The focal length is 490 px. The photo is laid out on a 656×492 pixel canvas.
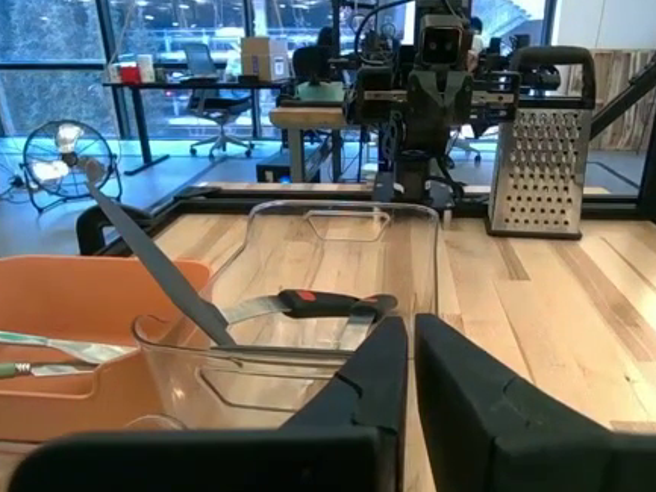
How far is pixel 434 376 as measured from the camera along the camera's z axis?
0.082 m

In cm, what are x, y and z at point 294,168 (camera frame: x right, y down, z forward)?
(-13.6, -32.4, 208.4)

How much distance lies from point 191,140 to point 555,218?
4.563 m

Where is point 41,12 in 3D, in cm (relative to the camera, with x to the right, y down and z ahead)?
(-259.6, -212.4, 468.0)

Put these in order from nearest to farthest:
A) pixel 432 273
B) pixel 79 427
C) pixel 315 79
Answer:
pixel 79 427
pixel 432 273
pixel 315 79

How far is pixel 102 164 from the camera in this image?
368.1cm

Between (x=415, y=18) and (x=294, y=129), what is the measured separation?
4.688 ft

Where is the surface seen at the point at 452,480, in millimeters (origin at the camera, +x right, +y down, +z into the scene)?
(19, 37, 75)

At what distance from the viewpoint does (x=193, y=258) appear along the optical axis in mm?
632

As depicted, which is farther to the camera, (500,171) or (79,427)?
(500,171)

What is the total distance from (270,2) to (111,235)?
4.313m

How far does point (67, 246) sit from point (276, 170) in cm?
137.1

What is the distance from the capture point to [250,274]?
1.897ft

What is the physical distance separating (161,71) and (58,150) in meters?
1.121

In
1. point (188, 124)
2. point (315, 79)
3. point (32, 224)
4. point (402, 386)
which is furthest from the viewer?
point (188, 124)

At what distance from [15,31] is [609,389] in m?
5.771

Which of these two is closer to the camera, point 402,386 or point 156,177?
point 402,386

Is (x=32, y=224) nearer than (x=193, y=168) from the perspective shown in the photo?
Yes

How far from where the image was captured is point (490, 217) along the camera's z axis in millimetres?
669

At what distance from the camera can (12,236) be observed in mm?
3185

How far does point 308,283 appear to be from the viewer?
1.805 ft

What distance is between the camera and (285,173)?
8.565ft

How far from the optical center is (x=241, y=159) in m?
4.636
